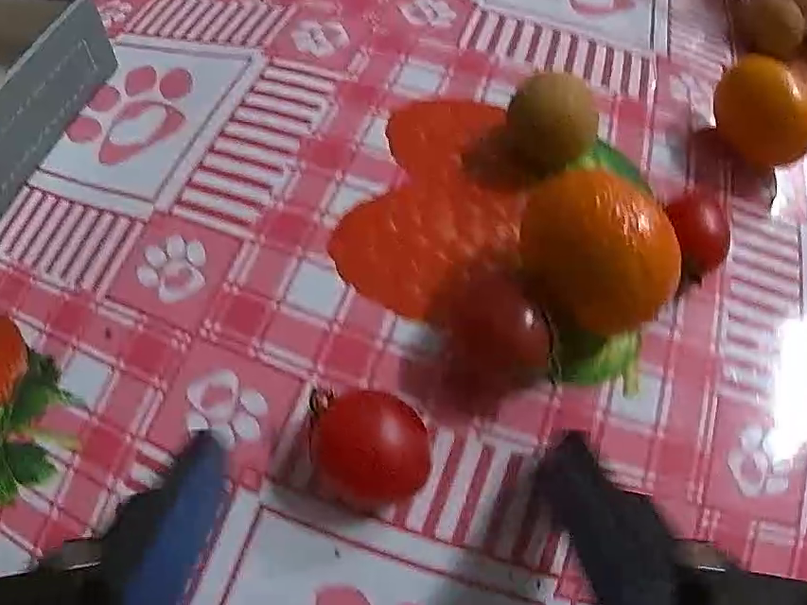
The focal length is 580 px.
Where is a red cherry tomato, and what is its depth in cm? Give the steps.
Position in the image: (372, 453)
Opposite edges: (312, 447), (429, 447)
Size in the image = 429 - 312 = 117 px
Physical size ~ 2.2 cm
Distance = focal length * physical size / size in the image = 580 * 2.2 / 117 = 10.9 cm
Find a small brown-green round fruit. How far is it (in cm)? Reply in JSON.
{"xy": [551, 116], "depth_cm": 14.2}
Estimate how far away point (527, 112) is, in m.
0.14
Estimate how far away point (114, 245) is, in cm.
14.8
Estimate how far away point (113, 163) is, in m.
0.16
